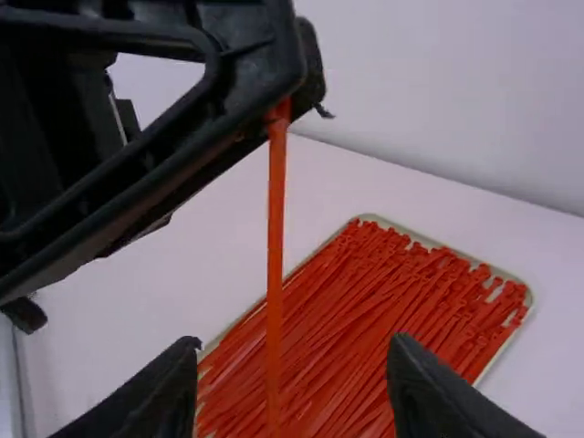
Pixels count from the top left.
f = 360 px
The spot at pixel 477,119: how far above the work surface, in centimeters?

8.8

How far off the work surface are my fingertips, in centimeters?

27.7

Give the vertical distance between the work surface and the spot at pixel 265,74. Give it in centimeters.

34.5

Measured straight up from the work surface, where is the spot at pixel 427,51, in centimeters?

18.1

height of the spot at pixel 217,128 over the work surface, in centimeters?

34.0

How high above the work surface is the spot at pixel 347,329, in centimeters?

0.0

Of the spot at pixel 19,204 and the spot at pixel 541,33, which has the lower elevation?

spot at pixel 541,33

